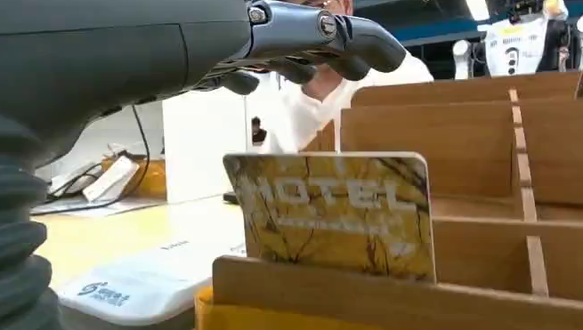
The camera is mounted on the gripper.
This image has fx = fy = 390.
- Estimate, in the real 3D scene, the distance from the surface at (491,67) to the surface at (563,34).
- 0.33 metres.
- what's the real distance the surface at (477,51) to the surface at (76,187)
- 2.03 metres.
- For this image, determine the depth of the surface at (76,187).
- 0.70 metres.
